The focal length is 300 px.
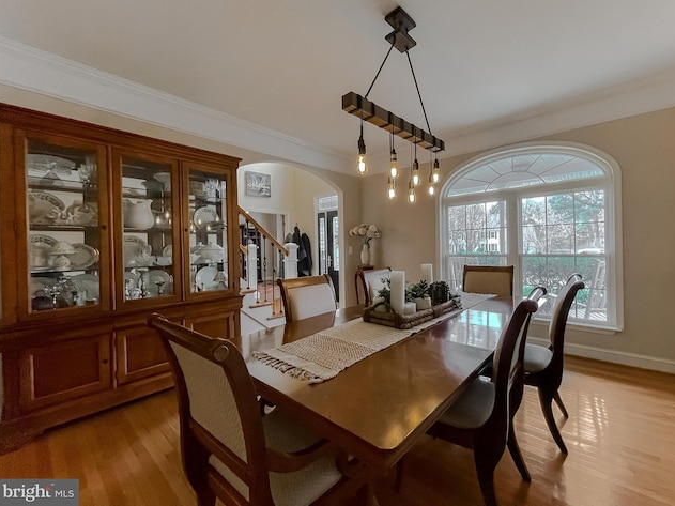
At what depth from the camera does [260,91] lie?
2.64 metres

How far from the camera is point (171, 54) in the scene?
2.10m

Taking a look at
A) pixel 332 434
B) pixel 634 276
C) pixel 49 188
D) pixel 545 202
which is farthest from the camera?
pixel 545 202

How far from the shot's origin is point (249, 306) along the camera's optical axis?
3676 millimetres

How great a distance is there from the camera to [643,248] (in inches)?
108

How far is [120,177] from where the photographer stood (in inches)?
87.4

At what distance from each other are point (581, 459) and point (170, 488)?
2.23 m

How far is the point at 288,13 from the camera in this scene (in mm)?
1764

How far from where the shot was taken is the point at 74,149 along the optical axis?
82.0 inches

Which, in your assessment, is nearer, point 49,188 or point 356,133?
point 49,188

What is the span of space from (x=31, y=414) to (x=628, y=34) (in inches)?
182

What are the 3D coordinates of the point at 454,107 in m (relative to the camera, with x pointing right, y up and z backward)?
(1.19, 1.49, -3.02)

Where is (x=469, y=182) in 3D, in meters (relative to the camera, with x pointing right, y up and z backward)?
(1.72, 0.92, -3.85)

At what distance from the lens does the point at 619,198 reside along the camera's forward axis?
111 inches

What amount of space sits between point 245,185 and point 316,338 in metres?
5.48

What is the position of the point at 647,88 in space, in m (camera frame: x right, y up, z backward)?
(2.78, 1.47, -2.63)

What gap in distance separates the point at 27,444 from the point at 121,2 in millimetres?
2702

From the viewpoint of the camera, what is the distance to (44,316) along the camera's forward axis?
6.28ft

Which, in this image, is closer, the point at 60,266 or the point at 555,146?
the point at 60,266

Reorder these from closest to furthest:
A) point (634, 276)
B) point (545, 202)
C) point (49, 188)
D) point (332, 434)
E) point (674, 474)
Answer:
point (332, 434) < point (674, 474) < point (49, 188) < point (634, 276) < point (545, 202)

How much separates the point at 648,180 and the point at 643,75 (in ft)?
2.95

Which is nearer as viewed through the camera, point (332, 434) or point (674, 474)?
point (332, 434)

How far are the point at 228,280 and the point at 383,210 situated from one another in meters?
2.63
